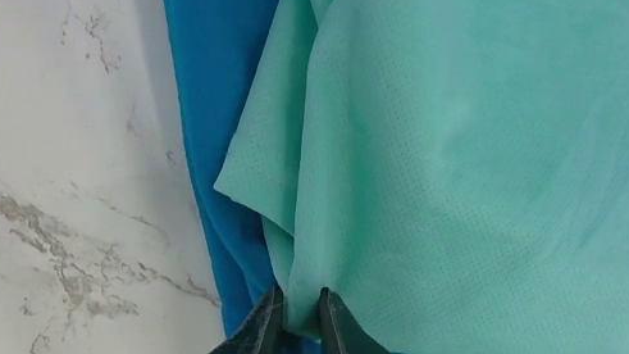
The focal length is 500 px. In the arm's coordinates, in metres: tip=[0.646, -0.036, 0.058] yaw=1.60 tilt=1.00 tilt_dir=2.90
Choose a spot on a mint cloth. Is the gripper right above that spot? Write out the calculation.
Mint cloth: pixel (475, 145)
Where the gripper would land: (297, 303)
Offset right in the image: about 0.063 m
Offset up in the image: about 0.052 m
Image right, in the arm's axes = (cos(yaw), sin(yaw)) = (cos(1.60), sin(1.60)) = (-0.029, 1.000)
Image up, in the arm's axes = (-sin(yaw), cos(yaw)) = (-1.000, -0.029)
Move = offset right * image right + offset up * image up = 0.063 * (-0.029, 1.000) + 0.052 * (-1.000, -0.029) = (-0.054, 0.061) m
Target = tip + move = (0.646, -0.036) + (-0.054, 0.061) = (0.592, 0.025) m
Distance to move = sqrt((-0.054)^2 + 0.061^2) = 0.081 m
Lined up (within 0.02 m)? 0.081 >= 0.02, so no
